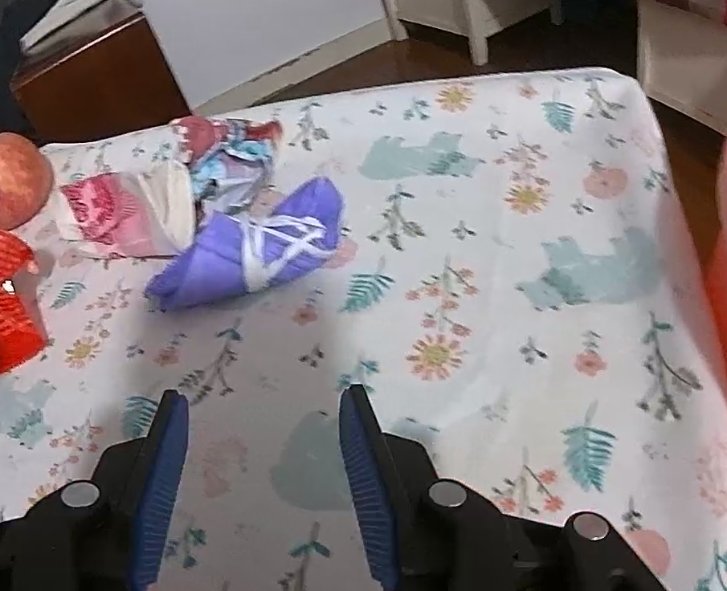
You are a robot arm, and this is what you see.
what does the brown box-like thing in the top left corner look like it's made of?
wood, by the look of it
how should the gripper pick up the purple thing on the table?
pinch it gently across the middle
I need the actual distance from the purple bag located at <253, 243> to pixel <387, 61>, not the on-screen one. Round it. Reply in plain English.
The Euclidean distance from the purple bag located at <253, 243> to pixel <387, 61> measures 140 centimeters.
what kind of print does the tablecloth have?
It has a print of flowers, leafy sprigs and pale blue-green animal shapes on white.
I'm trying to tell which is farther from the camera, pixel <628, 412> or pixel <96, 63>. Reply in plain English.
Of pixel <628, 412> and pixel <96, 63>, the one sitting further away is pixel <96, 63>.
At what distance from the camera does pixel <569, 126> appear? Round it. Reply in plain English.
The camera sees pixel <569, 126> at a depth of 25 centimeters.
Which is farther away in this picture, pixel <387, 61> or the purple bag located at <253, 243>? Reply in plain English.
Comparing the purple bag located at <253, 243> and pixel <387, 61>, the more distant object is pixel <387, 61>.
